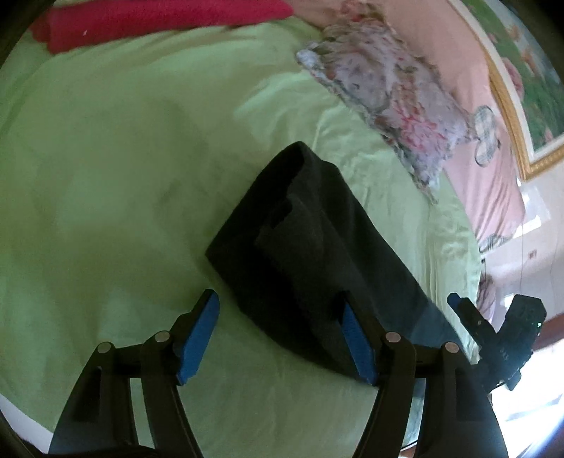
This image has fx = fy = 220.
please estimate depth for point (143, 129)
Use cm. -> 11.8 centimetres
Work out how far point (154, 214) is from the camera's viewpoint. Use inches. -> 4.5 inches
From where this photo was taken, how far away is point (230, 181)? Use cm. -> 15.0 centimetres
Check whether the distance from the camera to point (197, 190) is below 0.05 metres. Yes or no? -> No
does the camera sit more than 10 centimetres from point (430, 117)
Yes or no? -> Yes
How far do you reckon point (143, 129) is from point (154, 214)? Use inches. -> 2.6 inches
